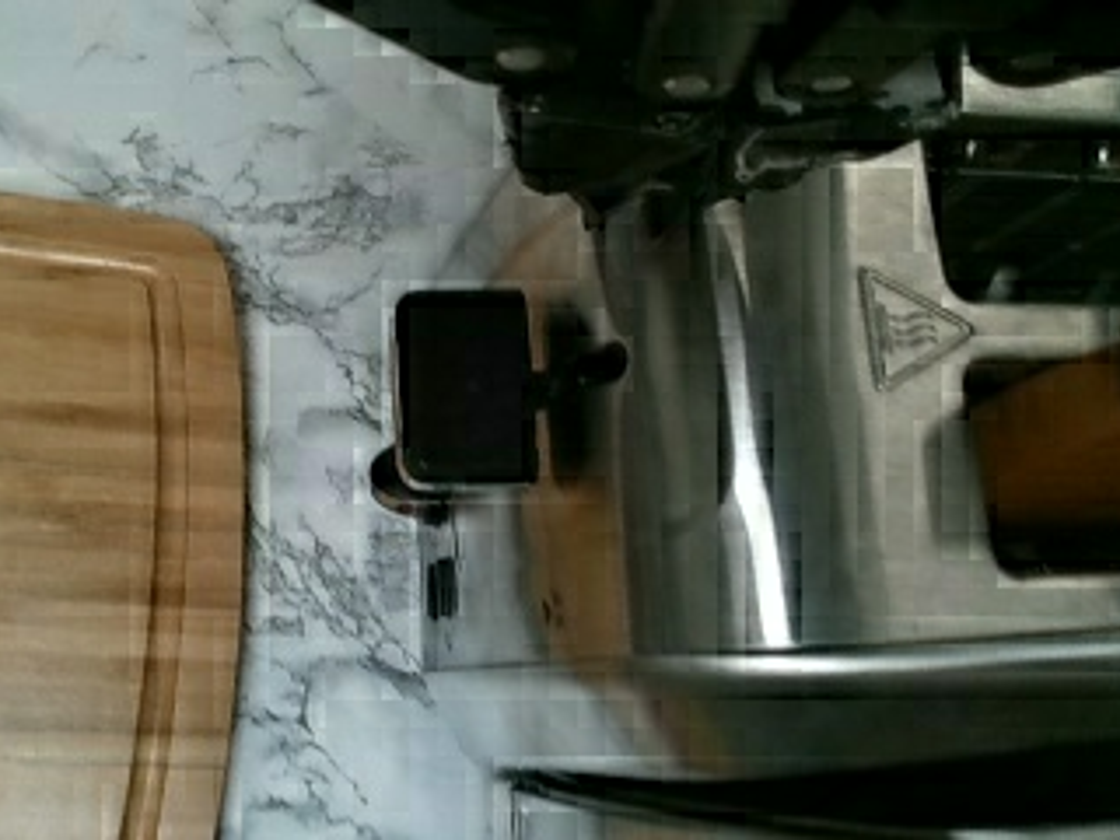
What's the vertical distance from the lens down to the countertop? The camera is at 35.0 cm.
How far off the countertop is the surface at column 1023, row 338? It's 19.2 cm up.
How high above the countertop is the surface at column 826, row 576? Its height is 18.4 cm.
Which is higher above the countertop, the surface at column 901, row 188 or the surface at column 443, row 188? It's the surface at column 901, row 188.
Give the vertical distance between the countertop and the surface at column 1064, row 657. It's 18.9 cm up.
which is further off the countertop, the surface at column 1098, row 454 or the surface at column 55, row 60 The surface at column 1098, row 454 is higher.
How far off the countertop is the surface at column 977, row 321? Its height is 19.2 cm.
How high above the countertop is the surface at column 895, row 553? Its height is 18.8 cm.
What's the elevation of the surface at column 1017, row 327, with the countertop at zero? It's 19.2 cm up.
